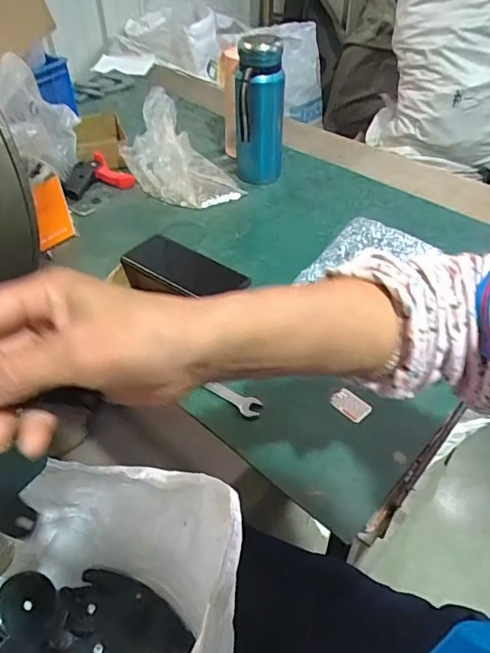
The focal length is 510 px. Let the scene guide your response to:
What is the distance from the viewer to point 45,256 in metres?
0.668

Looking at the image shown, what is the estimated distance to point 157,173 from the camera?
2.565 ft

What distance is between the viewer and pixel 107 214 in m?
0.753

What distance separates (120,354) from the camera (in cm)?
23.1

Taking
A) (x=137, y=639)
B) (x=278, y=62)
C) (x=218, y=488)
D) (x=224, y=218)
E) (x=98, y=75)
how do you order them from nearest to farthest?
(x=218, y=488)
(x=137, y=639)
(x=278, y=62)
(x=224, y=218)
(x=98, y=75)

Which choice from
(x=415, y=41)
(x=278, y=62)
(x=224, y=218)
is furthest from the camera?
(x=415, y=41)

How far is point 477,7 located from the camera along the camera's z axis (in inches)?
38.89

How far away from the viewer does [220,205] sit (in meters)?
0.785

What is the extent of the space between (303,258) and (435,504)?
0.839m

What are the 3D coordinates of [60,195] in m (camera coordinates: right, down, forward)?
(-0.233, -0.165, 0.646)

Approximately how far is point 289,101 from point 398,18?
0.475 m

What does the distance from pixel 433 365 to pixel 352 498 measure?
0.212 metres

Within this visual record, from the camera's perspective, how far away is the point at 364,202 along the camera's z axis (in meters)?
0.849

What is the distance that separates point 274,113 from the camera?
74.3cm

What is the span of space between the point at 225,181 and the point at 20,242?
386 millimetres

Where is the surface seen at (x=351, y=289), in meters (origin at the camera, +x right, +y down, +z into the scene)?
(0.064, -0.023, 0.309)

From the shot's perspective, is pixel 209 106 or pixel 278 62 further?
pixel 209 106

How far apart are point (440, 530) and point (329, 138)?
3.003 feet

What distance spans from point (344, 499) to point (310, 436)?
0.238ft

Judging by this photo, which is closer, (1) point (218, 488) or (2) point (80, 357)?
(2) point (80, 357)

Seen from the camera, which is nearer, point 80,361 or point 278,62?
point 80,361

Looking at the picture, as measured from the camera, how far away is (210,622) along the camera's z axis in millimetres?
343

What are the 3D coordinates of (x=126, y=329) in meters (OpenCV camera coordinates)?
(-0.054, 0.001, 0.235)
